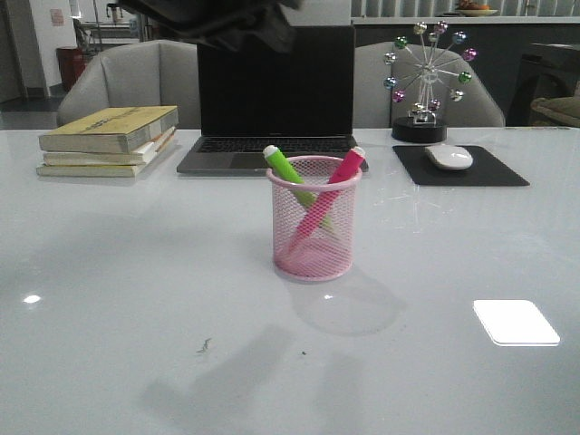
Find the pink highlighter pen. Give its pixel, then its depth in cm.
(343, 171), 41.4 cm
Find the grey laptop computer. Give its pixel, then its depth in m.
(291, 91), 0.866 m
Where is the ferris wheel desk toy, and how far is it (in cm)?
(423, 59), 112.3 cm
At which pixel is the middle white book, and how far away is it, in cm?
(57, 159), 69.7 cm
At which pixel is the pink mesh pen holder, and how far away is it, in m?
(314, 227), 0.401 m
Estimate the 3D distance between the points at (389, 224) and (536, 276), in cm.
17.0
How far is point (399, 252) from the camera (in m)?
0.479
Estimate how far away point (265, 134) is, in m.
0.886
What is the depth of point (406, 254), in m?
0.476
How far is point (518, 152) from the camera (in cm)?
80.9
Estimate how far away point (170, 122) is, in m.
0.830
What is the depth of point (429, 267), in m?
0.451
